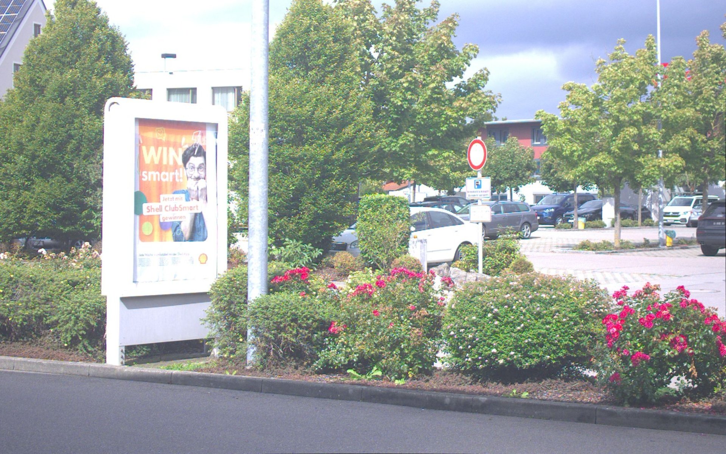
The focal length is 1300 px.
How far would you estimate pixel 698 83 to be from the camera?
39615 millimetres

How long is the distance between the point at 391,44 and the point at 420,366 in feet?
68.9

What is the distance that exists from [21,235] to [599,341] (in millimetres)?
25612

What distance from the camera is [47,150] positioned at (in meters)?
32.0

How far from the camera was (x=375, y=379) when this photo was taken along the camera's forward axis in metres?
11.3

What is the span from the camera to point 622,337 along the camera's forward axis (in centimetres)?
924

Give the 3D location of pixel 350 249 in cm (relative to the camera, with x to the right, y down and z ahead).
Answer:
(-22, 59, 2861)

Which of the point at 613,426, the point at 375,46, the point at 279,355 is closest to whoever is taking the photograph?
the point at 613,426

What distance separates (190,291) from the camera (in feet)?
44.4

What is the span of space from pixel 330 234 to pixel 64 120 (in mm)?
8915

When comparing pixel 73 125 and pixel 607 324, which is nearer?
pixel 607 324

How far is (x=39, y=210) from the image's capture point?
32641 millimetres

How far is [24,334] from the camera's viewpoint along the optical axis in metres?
13.8

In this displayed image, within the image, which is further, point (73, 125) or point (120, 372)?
point (73, 125)

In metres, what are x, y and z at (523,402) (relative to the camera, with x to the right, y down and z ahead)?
(1.24, 1.36, 9.88)

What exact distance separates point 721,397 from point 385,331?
282cm

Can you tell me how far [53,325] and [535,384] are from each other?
18.9 ft

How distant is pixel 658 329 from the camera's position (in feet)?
29.8

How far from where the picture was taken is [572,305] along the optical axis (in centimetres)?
1031

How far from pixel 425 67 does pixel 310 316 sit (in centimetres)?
2070

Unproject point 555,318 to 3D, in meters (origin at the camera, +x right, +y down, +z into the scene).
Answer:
(1.53, 0.75, 10.17)

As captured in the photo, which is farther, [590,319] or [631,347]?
[590,319]

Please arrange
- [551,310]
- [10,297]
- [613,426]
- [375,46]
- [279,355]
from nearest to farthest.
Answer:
[613,426] → [551,310] → [279,355] → [10,297] → [375,46]
